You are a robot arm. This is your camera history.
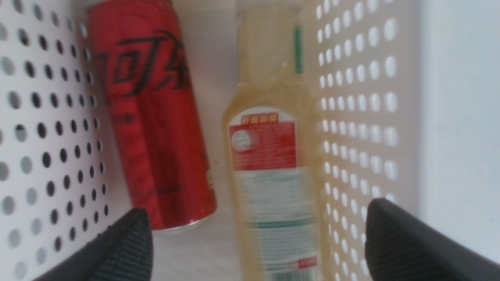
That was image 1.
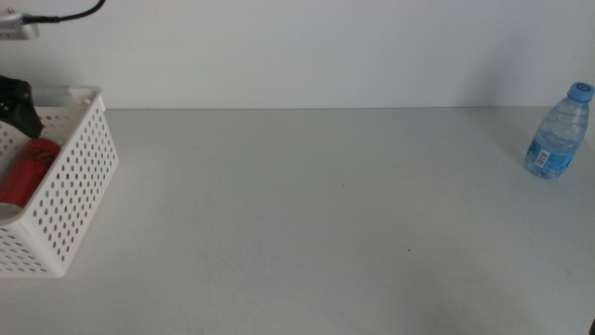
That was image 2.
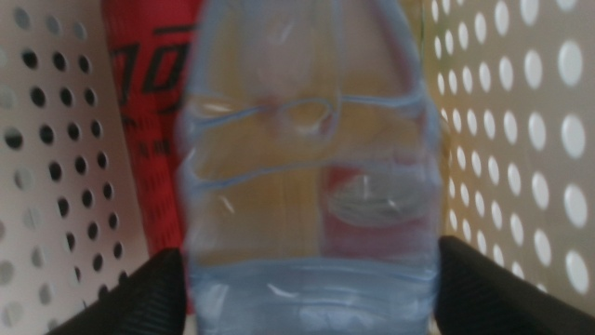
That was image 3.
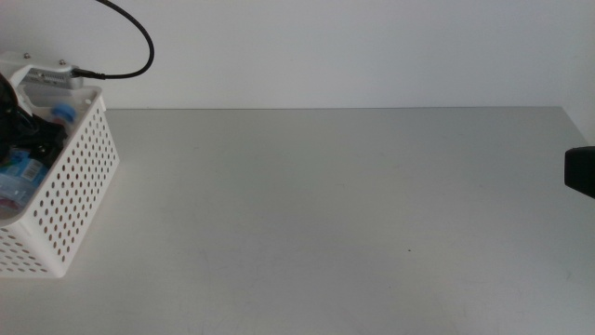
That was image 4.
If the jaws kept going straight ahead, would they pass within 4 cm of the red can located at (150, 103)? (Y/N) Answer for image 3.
N
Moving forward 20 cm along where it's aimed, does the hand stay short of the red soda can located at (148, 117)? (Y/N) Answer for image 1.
N
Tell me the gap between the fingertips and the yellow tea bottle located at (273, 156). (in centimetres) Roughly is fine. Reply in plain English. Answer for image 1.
The Euclidean distance from the gripper fingertips to the yellow tea bottle located at (273, 156) is 9 cm.
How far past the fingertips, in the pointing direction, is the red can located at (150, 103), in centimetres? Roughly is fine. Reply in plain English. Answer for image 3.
The forward offset of the red can located at (150, 103) from the gripper's fingertips along the tool axis is 10 cm.
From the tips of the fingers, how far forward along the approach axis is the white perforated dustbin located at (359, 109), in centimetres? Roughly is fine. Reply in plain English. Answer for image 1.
Ignoring sideways offset, the white perforated dustbin located at (359, 109) is ahead of the fingertips along the approach axis by 9 cm.
